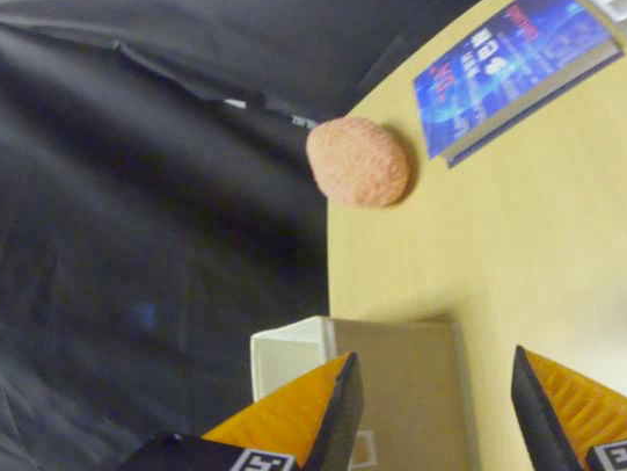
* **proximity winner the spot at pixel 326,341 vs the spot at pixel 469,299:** the spot at pixel 326,341
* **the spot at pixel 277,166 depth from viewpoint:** 33 inches
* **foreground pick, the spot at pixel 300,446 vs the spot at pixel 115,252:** the spot at pixel 300,446
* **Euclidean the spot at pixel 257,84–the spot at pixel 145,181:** 14 inches
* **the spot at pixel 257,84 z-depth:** 32 inches
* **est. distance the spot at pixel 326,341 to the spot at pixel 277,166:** 25 inches
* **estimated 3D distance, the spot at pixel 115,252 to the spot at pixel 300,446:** 26 inches
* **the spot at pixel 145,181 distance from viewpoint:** 28 inches
